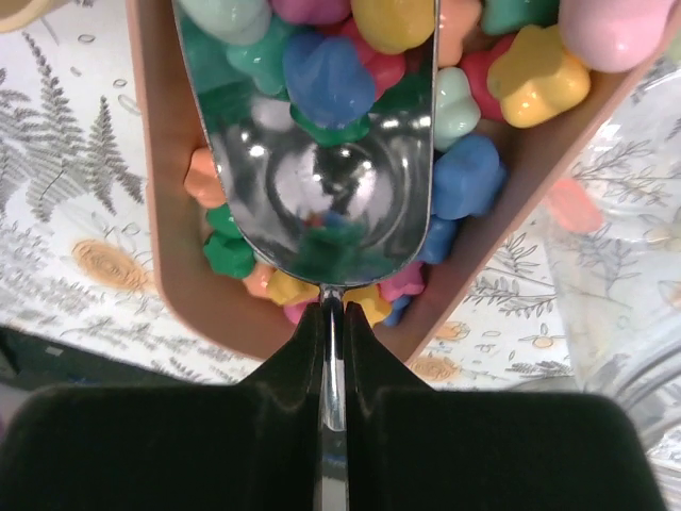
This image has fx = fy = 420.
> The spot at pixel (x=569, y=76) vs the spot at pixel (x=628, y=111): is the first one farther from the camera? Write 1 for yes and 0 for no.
0
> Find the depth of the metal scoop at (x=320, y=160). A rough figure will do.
About 11 centimetres
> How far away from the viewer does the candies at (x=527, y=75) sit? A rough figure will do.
About 10 centimetres
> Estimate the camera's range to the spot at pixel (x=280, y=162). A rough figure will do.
About 11 centimetres
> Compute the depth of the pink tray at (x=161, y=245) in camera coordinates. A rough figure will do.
About 14 centimetres
